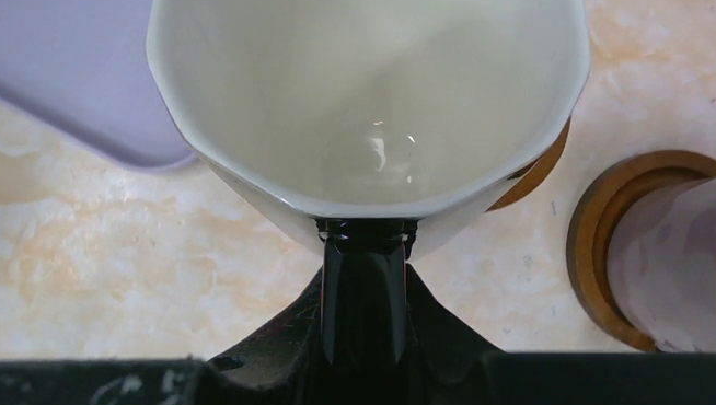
[INFO] the point at (272,240) depth from viewpoint: 0.245 m
[INFO] the point at (44,251) depth from viewpoint: 0.244 m
[INFO] the point at (54,335) depth from viewpoint: 0.243 m
